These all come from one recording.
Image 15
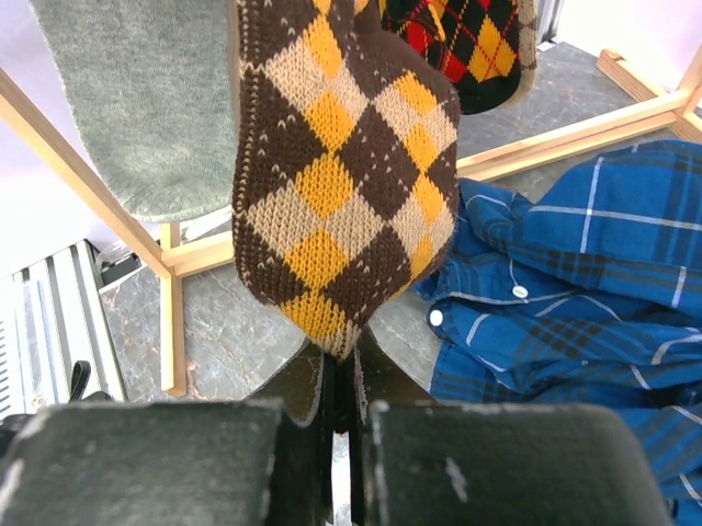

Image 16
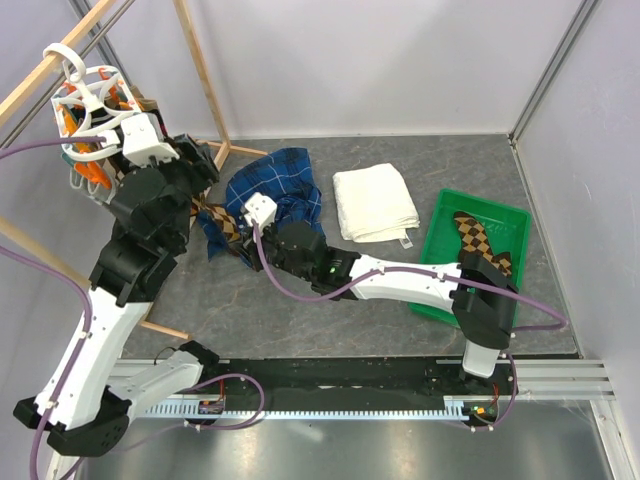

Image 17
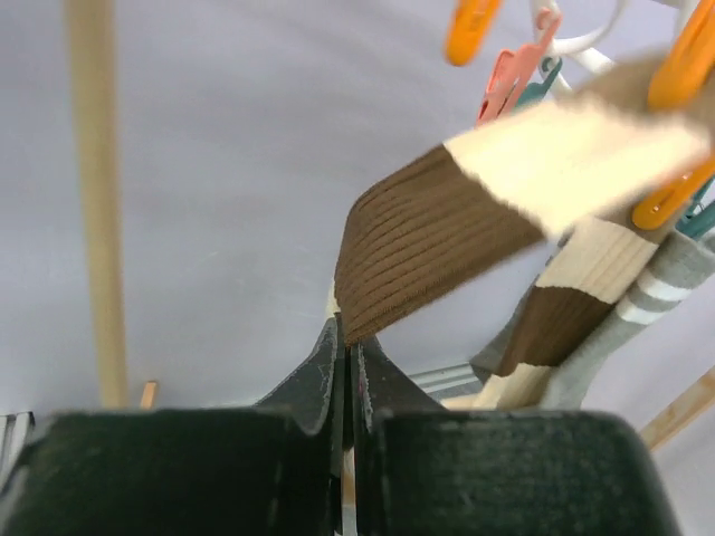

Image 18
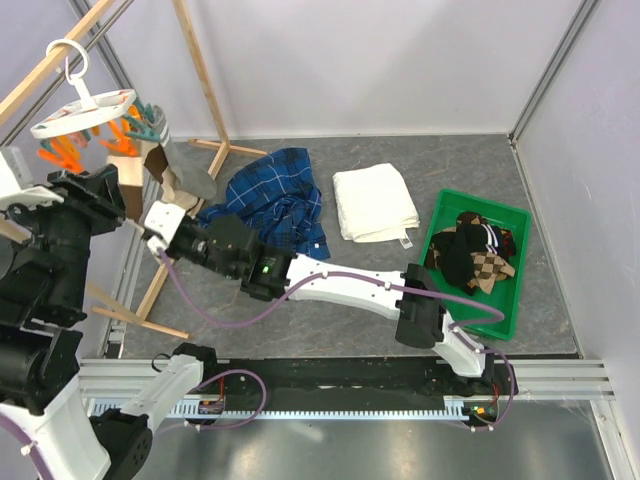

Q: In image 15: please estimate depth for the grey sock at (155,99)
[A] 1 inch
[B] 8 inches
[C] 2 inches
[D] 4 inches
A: B
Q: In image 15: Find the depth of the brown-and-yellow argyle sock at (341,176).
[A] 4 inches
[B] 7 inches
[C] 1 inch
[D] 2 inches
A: A
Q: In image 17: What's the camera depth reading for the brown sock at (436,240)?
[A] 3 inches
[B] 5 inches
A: B
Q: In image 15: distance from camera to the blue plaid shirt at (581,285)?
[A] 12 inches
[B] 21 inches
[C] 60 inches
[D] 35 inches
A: A
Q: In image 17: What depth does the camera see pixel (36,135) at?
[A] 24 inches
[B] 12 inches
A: B
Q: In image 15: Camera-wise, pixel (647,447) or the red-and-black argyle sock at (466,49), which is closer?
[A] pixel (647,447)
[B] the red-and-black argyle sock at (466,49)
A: A
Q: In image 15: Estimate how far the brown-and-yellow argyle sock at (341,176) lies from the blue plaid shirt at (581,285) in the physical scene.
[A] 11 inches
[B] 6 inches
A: A
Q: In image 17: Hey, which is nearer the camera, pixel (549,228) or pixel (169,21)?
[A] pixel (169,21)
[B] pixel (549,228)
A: B
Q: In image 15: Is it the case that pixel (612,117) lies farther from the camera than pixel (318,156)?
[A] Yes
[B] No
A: A
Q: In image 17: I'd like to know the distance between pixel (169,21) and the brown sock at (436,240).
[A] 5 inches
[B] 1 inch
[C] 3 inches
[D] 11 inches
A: D
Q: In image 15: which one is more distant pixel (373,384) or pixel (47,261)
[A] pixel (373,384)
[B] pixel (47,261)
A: B
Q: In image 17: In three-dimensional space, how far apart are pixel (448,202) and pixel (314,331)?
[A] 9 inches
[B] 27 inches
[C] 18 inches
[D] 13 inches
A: C
